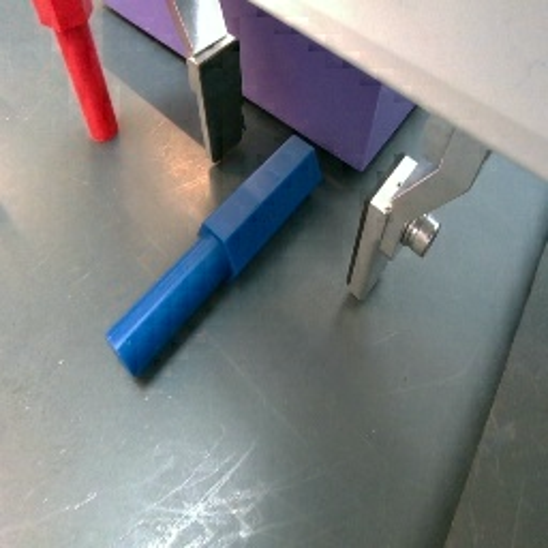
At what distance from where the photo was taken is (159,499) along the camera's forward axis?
0.329 feet

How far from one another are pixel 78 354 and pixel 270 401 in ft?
0.23

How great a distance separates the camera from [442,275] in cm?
14.1

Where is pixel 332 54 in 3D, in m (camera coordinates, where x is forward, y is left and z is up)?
(0.141, -0.027, 0.070)

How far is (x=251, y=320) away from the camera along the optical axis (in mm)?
129

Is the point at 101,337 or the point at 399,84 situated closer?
the point at 399,84

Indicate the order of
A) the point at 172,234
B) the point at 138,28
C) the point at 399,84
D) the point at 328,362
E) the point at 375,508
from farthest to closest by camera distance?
the point at 138,28 → the point at 172,234 → the point at 328,362 → the point at 375,508 → the point at 399,84

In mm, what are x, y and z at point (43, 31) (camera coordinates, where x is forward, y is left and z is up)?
(233, 158, 128)

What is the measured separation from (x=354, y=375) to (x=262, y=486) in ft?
0.14

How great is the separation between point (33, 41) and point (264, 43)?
174 millimetres

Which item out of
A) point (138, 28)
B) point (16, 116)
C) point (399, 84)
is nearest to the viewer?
point (399, 84)

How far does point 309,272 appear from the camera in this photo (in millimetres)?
140

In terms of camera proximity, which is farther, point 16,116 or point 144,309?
point 16,116

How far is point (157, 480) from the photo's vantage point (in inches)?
4.04

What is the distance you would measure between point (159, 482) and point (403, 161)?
0.11 m

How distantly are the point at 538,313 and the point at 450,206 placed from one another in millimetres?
55

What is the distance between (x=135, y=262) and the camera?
0.463 feet

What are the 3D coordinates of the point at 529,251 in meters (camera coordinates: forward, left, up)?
(0.148, -0.117, 0.007)

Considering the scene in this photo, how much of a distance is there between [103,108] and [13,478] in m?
0.13

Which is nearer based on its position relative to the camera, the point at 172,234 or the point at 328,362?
the point at 328,362

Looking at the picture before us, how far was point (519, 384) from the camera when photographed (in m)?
0.10

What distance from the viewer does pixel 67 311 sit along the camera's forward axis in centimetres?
13.0

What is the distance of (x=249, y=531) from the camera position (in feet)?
0.32
